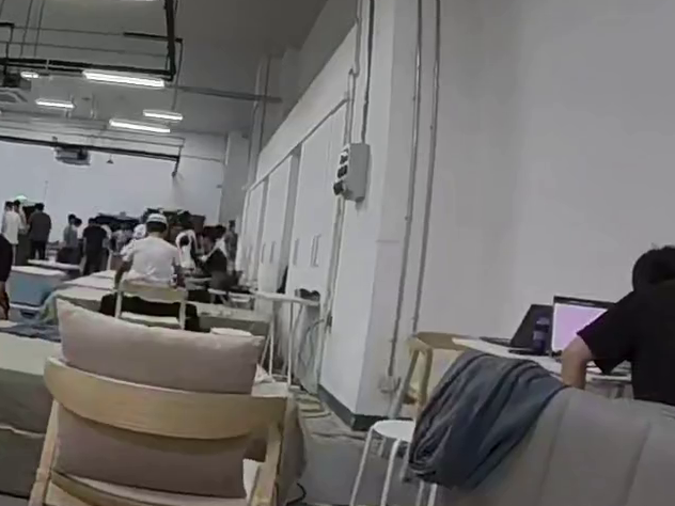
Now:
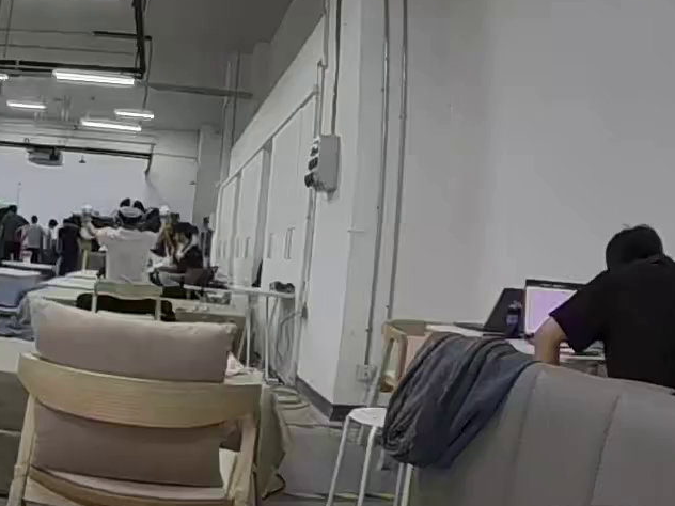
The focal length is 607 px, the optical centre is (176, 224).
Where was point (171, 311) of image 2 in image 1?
[195, 315]
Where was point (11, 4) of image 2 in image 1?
[42, 4]
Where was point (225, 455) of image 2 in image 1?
[249, 465]
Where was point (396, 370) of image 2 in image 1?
[420, 384]
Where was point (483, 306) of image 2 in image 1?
[509, 322]
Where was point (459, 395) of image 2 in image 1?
[489, 417]
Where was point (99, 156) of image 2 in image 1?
[127, 156]
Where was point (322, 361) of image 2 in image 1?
[345, 370]
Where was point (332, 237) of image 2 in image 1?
[359, 246]
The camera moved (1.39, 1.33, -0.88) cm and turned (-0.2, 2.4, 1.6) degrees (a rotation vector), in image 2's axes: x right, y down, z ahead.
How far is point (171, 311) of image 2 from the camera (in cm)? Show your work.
Same point in image 1: (195, 315)
Lens distortion: small
Corrected for the turn = (195, 315) rotated by (0.2, -2.4, -1.6) degrees = (172, 313)
Parallax in y = 313 - 311 = 2 px, too small to triangulate
Estimated depth ≈ 541.2 cm
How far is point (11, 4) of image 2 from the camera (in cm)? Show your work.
Same point in image 1: (42, 4)
Lens distortion: too large to triangulate
Estimated depth ≈ 841.3 cm
